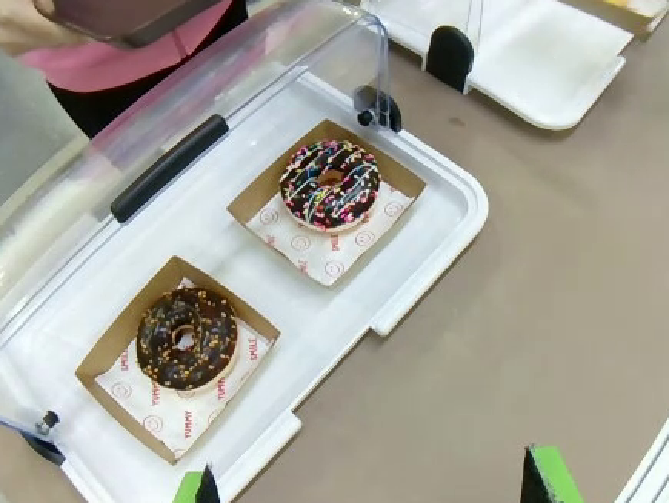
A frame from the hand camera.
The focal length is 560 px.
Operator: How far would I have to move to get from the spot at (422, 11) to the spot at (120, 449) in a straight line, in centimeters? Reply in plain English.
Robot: From the spot at (422, 11) to the spot at (120, 449) it is 61.3 cm.
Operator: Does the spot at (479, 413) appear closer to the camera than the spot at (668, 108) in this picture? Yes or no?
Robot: yes
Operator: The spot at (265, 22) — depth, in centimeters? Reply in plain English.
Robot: From the lens, the spot at (265, 22) is about 42.1 cm away.
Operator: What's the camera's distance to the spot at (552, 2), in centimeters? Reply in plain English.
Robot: Measured from the camera, the spot at (552, 2) is 68.2 cm away.
